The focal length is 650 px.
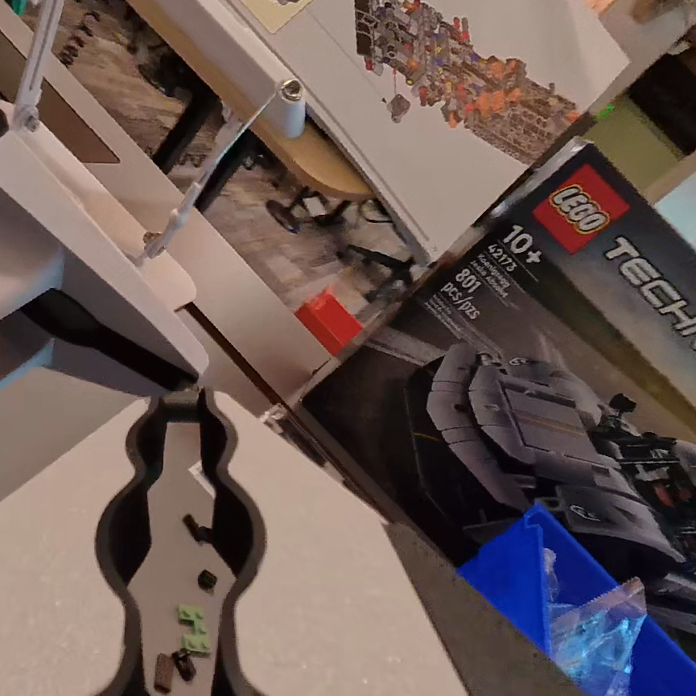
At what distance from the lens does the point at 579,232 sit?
495 millimetres

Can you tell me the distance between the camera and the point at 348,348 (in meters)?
0.57

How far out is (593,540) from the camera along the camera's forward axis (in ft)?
1.76

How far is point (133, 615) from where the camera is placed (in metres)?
0.07

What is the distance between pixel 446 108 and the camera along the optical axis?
0.44 metres

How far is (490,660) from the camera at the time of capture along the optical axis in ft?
0.25
